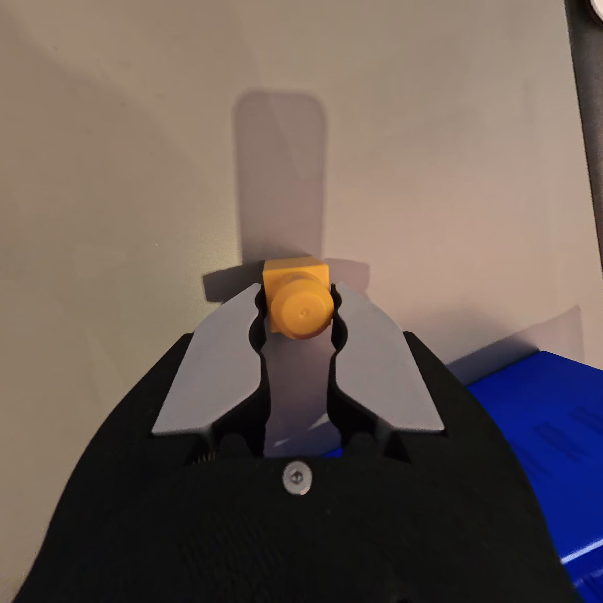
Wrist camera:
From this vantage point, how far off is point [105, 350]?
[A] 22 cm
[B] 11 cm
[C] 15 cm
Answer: [C]
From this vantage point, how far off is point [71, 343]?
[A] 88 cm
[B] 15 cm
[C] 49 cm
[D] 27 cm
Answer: [B]
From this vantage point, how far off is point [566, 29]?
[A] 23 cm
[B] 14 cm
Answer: [B]
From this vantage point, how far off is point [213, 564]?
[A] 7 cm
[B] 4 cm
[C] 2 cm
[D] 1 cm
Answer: [B]
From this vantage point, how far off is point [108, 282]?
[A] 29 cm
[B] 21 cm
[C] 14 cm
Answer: [C]
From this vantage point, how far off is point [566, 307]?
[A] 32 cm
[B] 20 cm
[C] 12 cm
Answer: [B]
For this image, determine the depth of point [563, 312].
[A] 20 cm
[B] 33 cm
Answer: [A]
